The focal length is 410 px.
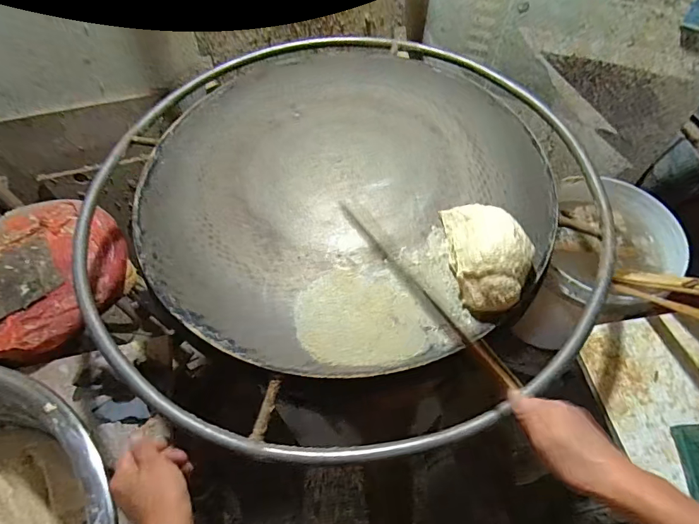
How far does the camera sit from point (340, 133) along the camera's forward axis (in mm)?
694

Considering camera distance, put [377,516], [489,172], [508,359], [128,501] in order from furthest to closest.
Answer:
[377,516] > [508,359] > [489,172] > [128,501]

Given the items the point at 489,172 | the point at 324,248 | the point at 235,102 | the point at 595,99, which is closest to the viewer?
the point at 324,248

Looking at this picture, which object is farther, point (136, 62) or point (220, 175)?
point (136, 62)

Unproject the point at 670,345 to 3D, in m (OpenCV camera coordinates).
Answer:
(0.530, 0.137, 0.683)

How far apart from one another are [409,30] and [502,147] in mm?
529

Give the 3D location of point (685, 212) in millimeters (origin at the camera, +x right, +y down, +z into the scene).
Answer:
(956, -142, 1178)

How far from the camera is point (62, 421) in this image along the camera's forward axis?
0.515 metres

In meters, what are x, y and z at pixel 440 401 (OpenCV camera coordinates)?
(0.235, 0.362, 1.069)

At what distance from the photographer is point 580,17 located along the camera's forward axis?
0.816m

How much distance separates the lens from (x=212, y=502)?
45.96 inches

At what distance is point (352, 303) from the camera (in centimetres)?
52.9

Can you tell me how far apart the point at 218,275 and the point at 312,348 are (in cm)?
17.3

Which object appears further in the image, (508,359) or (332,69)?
(508,359)

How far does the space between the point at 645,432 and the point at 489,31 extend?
2.793ft

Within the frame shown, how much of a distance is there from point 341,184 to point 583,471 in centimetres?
46.3

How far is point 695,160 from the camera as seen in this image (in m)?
1.044

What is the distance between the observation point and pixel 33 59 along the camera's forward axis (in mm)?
883

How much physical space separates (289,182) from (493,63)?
64.9 centimetres

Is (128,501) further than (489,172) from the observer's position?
No

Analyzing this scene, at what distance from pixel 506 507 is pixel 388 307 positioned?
2.911ft

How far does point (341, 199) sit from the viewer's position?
2.003ft

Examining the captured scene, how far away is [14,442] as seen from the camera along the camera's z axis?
61.3 centimetres
